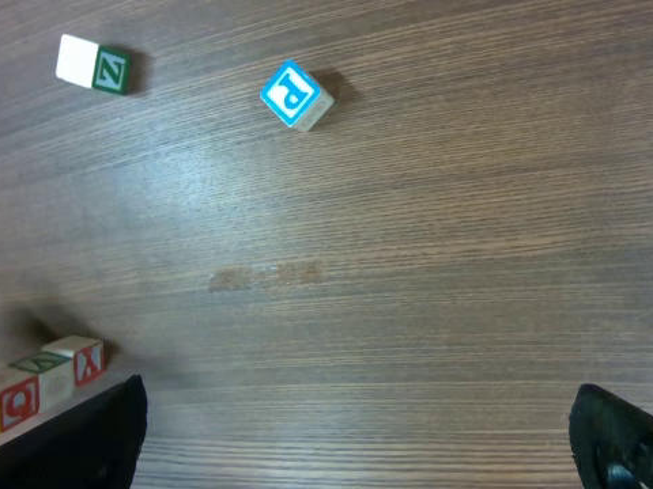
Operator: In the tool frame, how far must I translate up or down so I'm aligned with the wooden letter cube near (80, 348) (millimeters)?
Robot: Down by 145 millimeters.
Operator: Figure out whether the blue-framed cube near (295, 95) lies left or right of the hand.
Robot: Left.
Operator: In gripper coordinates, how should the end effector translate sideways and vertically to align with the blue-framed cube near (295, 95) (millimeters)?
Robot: Left by 40 millimeters, then up by 42 millimeters.
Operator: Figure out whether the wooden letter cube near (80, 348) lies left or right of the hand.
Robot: Left.
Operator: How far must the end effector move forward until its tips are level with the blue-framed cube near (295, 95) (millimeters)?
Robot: 207 millimeters.
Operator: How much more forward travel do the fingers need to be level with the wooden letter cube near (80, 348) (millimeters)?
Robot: 203 millimeters.
